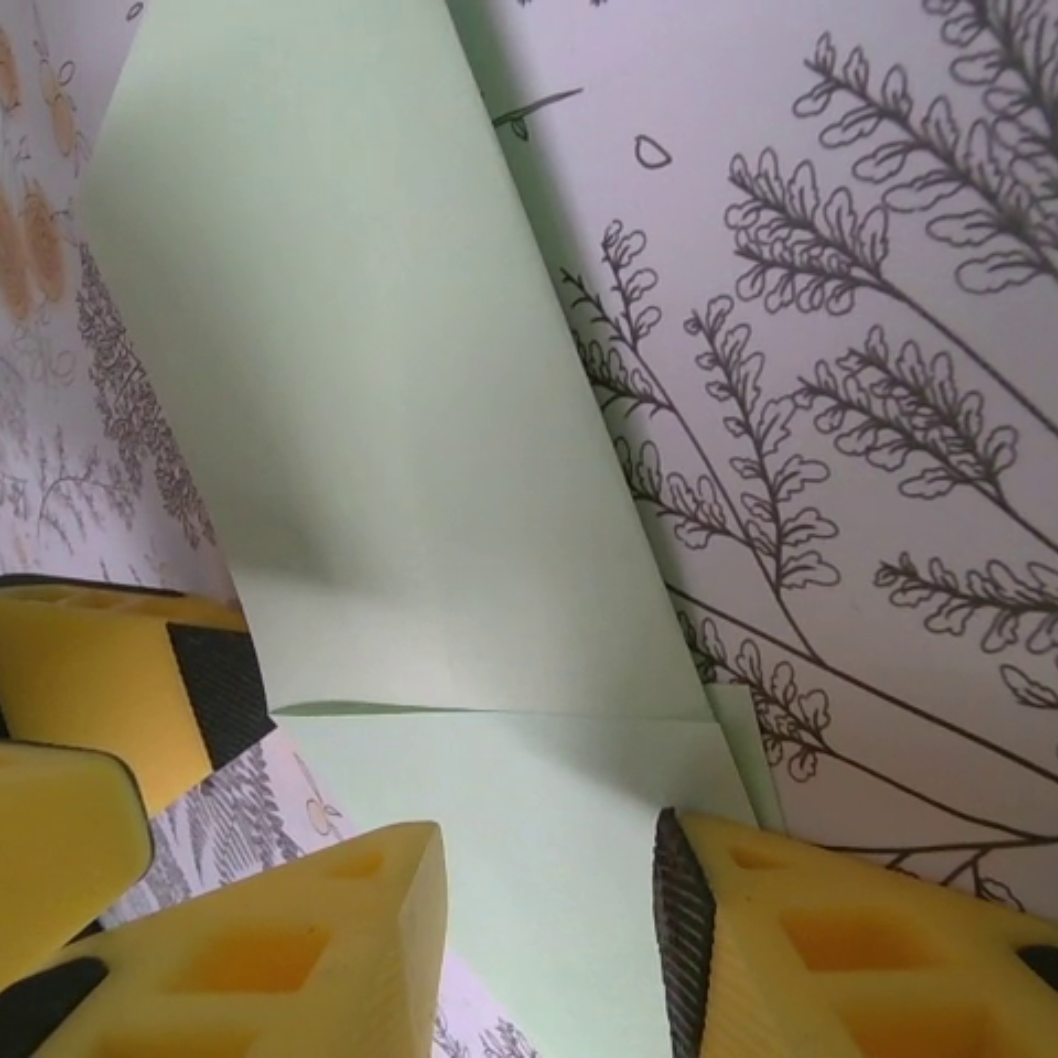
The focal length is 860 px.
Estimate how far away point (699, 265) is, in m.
0.07
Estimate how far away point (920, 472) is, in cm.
6.5
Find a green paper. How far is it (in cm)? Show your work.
Location: (730, 699)
Endpoints: (726, 686), (773, 829)
Apparent size = √((773 - 726)² + (829 - 686)²) = 151 px
Physical size ≈ 1.5 cm
Depth = focal length × physical size / apparent size = 860 × 1.5 / 151 = 8.5 cm
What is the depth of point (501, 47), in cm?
8.5
